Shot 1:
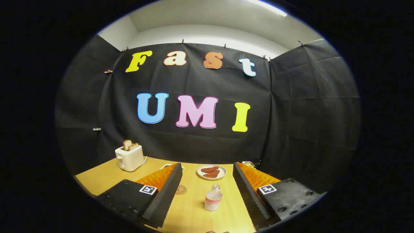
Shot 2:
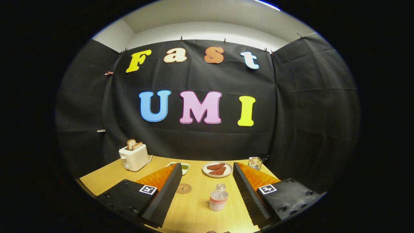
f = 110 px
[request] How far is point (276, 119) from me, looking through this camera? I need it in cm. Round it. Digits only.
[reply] 90
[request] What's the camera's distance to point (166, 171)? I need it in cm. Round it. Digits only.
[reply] 11
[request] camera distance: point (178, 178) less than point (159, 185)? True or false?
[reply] False
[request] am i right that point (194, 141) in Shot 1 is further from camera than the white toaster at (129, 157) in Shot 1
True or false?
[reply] True
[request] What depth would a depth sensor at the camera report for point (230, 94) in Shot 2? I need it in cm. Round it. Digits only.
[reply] 87
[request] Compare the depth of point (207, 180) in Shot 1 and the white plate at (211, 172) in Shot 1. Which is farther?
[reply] white plate at (211, 172) in Shot 1
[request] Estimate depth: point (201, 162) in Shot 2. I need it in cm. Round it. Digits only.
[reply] 73
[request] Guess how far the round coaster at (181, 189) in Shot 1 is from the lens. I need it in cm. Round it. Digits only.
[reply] 41
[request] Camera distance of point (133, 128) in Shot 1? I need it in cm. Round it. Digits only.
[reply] 80
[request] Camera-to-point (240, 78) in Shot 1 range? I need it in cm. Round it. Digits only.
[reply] 94
